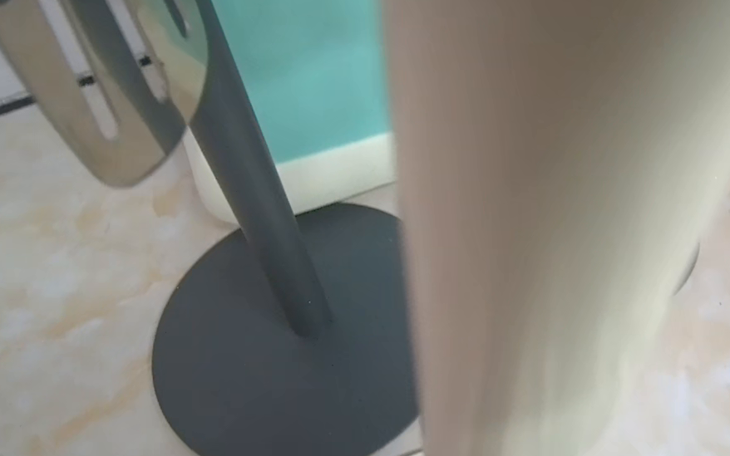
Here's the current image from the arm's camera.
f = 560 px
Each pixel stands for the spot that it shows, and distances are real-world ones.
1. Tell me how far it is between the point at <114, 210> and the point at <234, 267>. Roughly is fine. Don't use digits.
Eight centimetres
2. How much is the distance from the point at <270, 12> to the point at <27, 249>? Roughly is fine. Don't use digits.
Eighteen centimetres
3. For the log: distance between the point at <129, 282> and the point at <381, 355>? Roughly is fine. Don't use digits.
Thirteen centimetres
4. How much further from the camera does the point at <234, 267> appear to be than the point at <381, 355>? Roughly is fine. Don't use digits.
Four centimetres
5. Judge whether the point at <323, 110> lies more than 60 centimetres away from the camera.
No
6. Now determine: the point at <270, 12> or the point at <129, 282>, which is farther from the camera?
The point at <129, 282>
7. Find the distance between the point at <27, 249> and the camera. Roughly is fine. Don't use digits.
Thirty-three centimetres
